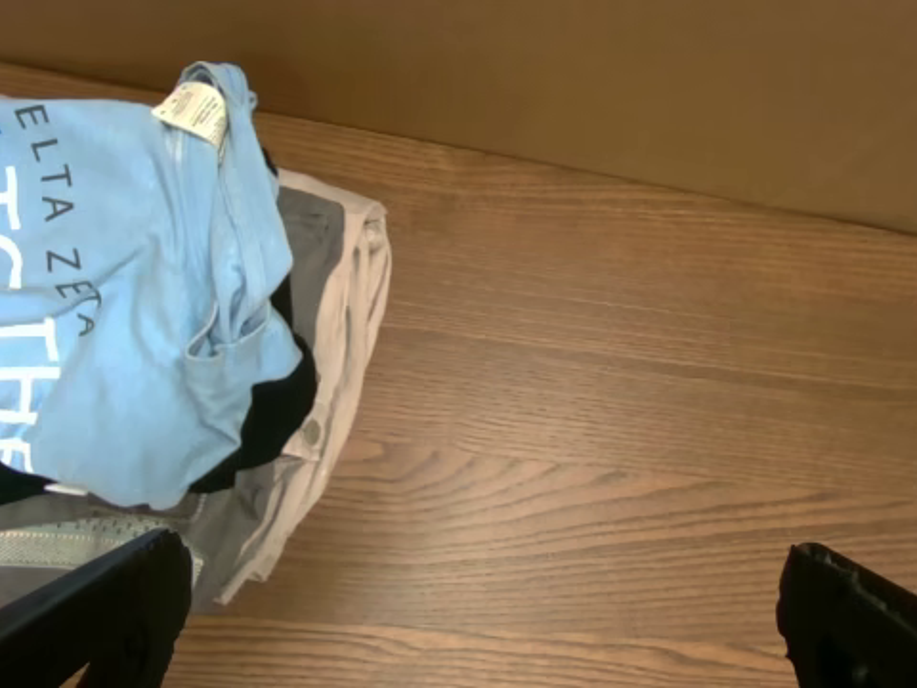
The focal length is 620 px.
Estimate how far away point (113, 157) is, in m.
0.29
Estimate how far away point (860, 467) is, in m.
0.52
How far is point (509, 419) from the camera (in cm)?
47.4
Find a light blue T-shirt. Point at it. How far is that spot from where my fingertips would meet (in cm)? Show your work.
Where the fingertips would meet: pixel (481, 565), depth ≈ 9.5 cm
Light blue T-shirt: pixel (85, 335), depth ≈ 30.2 cm
Forward = object depth - fingertip depth = 30.2 - 9.5 = 20.7 cm
Right of the fingertips ≈ -19.7 cm
Down from the fingertips ≈ -3.9 cm
Distance = sqrt(forward^2 + right^2 + down^2) = sqrt(20.7^2 + (-19.7)^2 + (-3.9)^2) = 28.8 cm
